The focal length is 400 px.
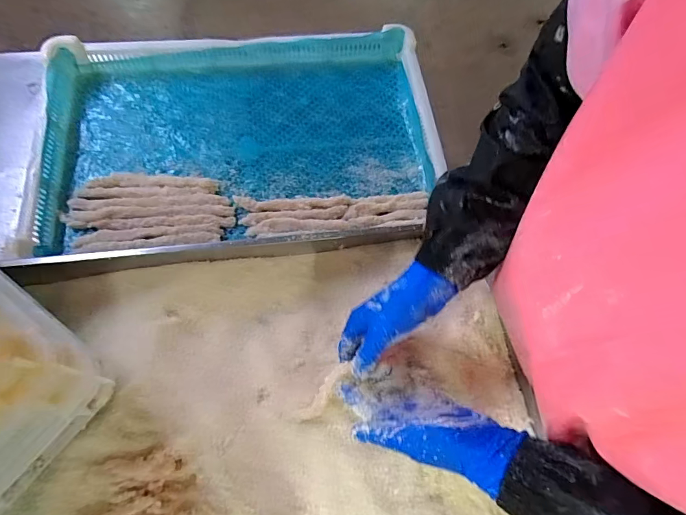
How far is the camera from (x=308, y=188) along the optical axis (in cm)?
62.0

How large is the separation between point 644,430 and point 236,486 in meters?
0.393

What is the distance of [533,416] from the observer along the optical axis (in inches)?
18.18

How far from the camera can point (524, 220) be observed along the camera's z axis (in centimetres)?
32.8

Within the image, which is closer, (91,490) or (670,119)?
(670,119)

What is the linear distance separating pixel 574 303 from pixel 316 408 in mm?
314

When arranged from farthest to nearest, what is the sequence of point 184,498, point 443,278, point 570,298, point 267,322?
point 267,322
point 184,498
point 443,278
point 570,298

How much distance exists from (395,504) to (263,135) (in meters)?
0.553

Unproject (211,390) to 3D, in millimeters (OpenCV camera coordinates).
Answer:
(-162, 165, 494)

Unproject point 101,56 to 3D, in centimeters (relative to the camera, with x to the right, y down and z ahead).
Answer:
(-40.2, -33.4, 66.6)

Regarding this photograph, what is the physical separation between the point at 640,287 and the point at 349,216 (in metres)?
0.412

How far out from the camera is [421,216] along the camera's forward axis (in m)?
0.593

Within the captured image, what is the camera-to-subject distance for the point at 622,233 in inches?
9.13

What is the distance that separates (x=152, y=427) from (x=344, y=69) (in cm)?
62.7

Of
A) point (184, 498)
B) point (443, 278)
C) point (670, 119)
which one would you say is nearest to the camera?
point (670, 119)

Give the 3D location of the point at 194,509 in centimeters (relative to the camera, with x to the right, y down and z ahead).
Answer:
(-16.1, 27.3, 43.3)

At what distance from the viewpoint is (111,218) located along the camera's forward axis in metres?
0.572

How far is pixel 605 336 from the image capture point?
0.799 ft

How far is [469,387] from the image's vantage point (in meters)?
0.464

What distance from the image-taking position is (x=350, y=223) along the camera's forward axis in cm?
59.1

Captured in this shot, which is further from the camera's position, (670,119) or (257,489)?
(257,489)

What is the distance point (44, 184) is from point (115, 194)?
0.308 feet
